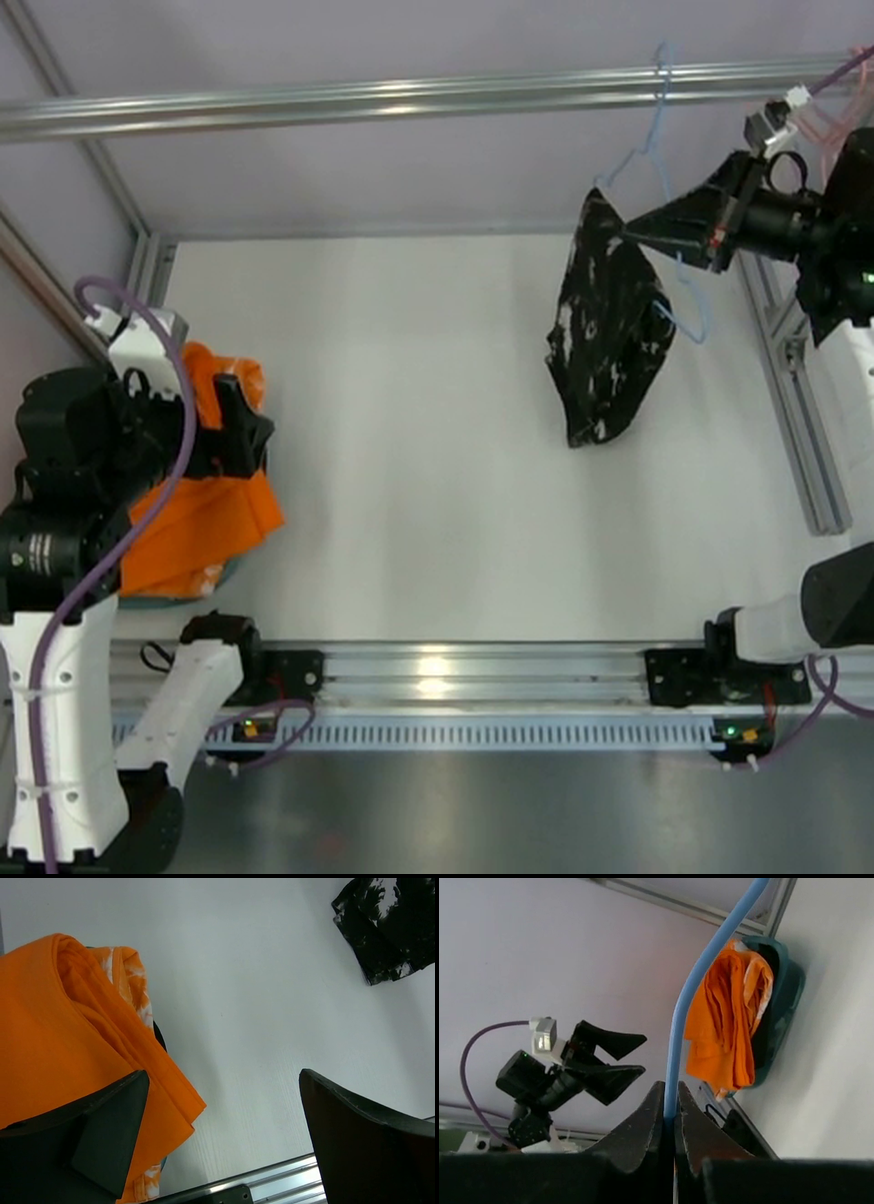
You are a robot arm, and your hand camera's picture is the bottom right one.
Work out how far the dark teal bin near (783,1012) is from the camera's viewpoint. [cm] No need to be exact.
69 cm

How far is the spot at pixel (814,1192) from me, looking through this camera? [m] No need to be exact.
0.03 m

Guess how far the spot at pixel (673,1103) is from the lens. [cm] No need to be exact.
11 cm

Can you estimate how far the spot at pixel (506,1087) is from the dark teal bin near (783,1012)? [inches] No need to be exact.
21 in

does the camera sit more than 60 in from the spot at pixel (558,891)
No

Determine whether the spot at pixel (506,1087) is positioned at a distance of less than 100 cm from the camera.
Yes

